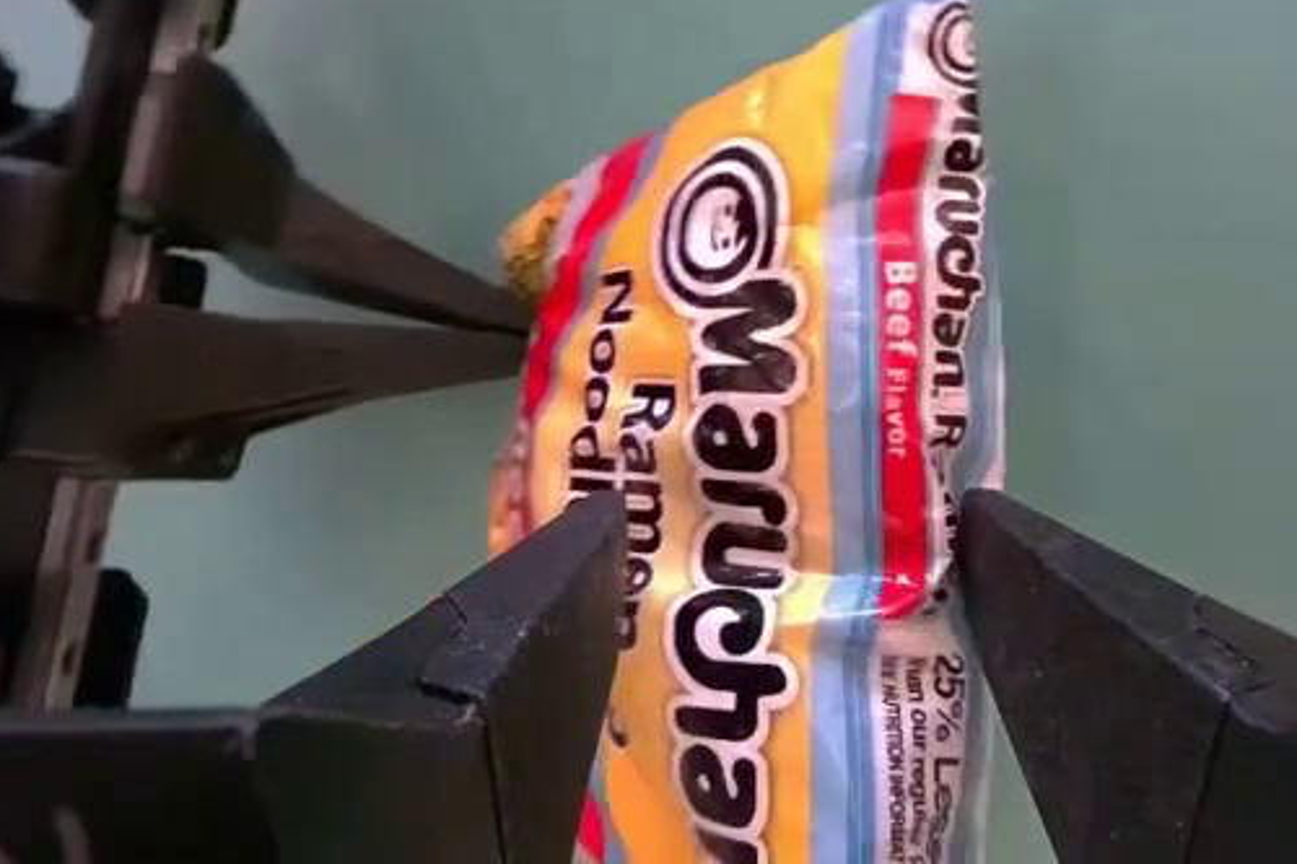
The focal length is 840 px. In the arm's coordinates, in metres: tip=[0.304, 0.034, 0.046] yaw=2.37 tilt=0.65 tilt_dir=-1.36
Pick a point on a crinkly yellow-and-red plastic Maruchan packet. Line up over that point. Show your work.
Crinkly yellow-and-red plastic Maruchan packet: at (763, 372)
Spot straight below the gripper: (816, 542)
Error right in the image ≈ -0.003 m
Error up in the image ≈ 0.022 m
Image right, in the arm's axes = (cos(yaw), sin(yaw)) = (cos(2.37), sin(2.37)) = (-0.717, 0.697)
Image up, in the arm's axes = (-sin(yaw), cos(yaw)) = (-0.697, -0.717)
Move = error right × image right + error up × image up = -0.003 × (-0.717, 0.697) + 0.022 × (-0.697, -0.717) = (-0.013, -0.018) m
Target = tip + move = (0.304, 0.034) + (-0.013, -0.018) = (0.291, 0.016) m
Distance to move = √((-0.013)² + (-0.018)²) = 0.022 m
Lined up before the move (within 0.02 m)? 0.022 ≥ 0.02, so no
